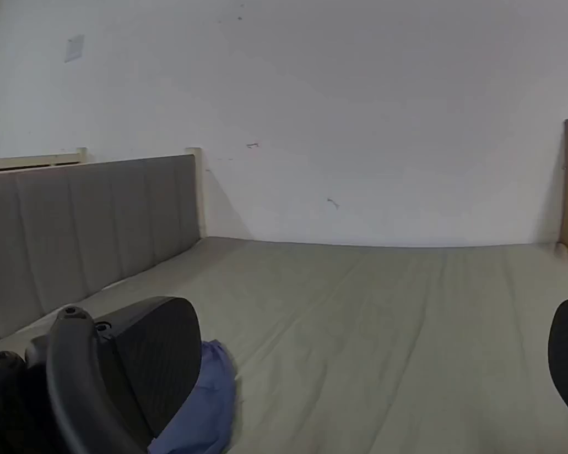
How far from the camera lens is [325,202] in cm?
121.1

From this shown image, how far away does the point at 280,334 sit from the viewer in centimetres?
67.9

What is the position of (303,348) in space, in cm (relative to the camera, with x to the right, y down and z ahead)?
(2.7, 24.8, 62.4)

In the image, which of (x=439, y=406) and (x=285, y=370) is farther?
(x=285, y=370)

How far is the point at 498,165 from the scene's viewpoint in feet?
3.093

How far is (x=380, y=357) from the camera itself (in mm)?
562

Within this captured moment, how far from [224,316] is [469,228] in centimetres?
90.8

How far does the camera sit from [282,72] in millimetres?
1133

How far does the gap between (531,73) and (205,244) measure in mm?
1467

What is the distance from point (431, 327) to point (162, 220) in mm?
942

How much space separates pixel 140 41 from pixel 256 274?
1291 millimetres

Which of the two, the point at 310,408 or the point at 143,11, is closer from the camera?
the point at 310,408

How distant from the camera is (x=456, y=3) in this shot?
818 millimetres

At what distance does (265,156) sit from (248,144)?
90mm

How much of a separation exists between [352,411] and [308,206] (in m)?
0.881

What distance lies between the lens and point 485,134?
928 mm

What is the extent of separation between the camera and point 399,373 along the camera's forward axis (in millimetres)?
506

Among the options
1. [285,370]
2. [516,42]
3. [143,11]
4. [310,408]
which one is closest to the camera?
[310,408]

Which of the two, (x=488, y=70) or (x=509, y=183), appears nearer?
(x=488, y=70)

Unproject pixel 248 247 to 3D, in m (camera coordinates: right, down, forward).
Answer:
(-0.141, 0.083, 1.264)

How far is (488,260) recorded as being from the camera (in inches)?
35.31

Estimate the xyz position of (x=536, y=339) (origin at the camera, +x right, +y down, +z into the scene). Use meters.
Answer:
(0.478, 0.269, 0.475)

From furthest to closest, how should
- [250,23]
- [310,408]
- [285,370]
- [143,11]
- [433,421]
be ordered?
[143,11]
[250,23]
[285,370]
[310,408]
[433,421]
